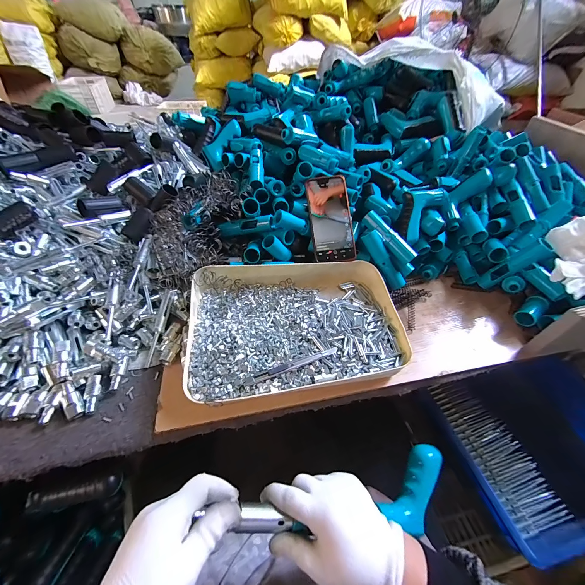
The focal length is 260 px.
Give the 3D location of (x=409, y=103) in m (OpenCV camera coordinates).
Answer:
(0.312, -0.503, 0.700)

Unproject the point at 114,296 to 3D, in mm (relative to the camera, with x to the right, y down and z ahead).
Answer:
(-287, 7, 423)

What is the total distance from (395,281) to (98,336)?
0.520 metres

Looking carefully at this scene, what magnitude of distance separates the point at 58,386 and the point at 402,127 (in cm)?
89.0

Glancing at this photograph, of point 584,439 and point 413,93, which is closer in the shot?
point 584,439

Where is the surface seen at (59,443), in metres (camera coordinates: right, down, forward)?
(-0.304, 0.198, 0.342)

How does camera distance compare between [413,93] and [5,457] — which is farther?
[413,93]

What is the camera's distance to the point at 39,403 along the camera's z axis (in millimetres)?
359

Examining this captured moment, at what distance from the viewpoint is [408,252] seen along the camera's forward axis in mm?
483

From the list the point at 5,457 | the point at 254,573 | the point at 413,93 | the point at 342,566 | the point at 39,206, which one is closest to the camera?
the point at 342,566

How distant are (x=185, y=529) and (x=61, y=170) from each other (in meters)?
0.677

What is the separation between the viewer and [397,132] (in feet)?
2.233

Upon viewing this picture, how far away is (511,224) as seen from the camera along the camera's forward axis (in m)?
0.527

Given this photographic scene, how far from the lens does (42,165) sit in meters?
0.503

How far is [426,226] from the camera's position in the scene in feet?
1.690

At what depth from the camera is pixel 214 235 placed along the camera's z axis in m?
0.475

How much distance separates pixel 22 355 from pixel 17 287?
0.104 m

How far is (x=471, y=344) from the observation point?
462 millimetres

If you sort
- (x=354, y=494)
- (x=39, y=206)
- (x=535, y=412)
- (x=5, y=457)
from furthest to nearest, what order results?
(x=535, y=412) → (x=39, y=206) → (x=5, y=457) → (x=354, y=494)

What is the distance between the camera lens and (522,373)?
637mm

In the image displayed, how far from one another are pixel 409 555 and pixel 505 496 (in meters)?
0.405

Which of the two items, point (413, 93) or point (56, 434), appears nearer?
point (56, 434)

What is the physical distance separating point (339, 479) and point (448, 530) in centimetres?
43.8
